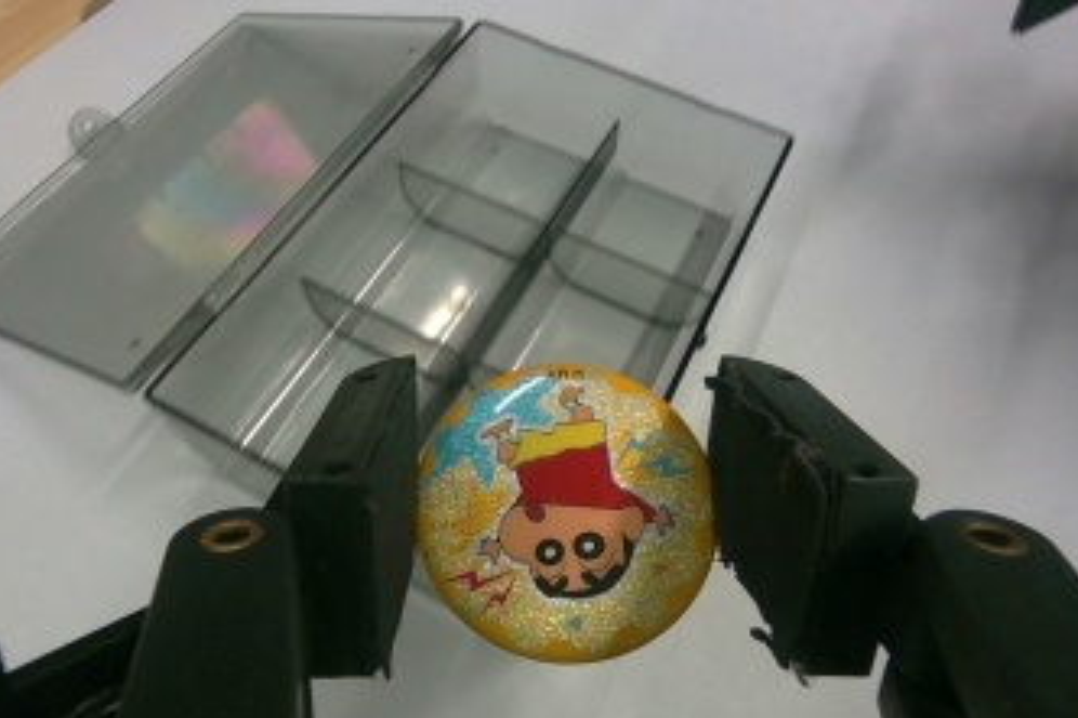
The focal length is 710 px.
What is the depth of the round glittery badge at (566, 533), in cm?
9.1
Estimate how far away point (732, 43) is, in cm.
33.0
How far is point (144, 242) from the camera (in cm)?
26.4
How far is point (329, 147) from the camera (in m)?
0.289
